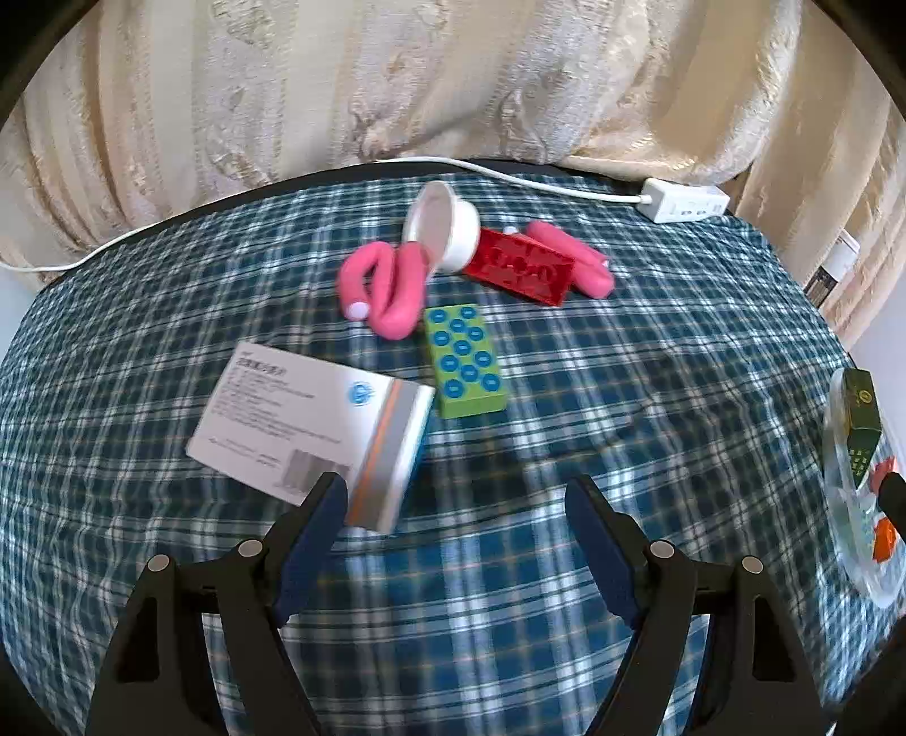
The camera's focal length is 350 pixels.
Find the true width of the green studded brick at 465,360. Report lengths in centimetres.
3.1cm

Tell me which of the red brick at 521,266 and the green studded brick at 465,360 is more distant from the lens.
The red brick, I'd say.

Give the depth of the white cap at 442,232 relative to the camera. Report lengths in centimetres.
Depth: 18.7cm.

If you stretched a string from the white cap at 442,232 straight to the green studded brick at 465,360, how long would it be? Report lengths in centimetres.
7.9cm or so.

